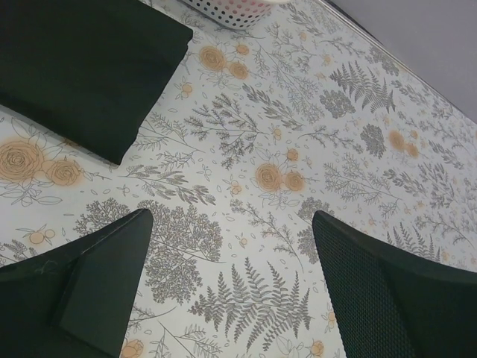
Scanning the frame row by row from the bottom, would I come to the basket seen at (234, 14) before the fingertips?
No.
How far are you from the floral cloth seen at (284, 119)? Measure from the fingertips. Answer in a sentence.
The straight-line distance between the gripper tips and the floral cloth is 308mm.
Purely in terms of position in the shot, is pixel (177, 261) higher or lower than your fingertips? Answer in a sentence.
Pixel (177, 261) is lower in the shot.
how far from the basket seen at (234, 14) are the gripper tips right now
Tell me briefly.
Straight-line range from the fingertips to the basket: 343mm.
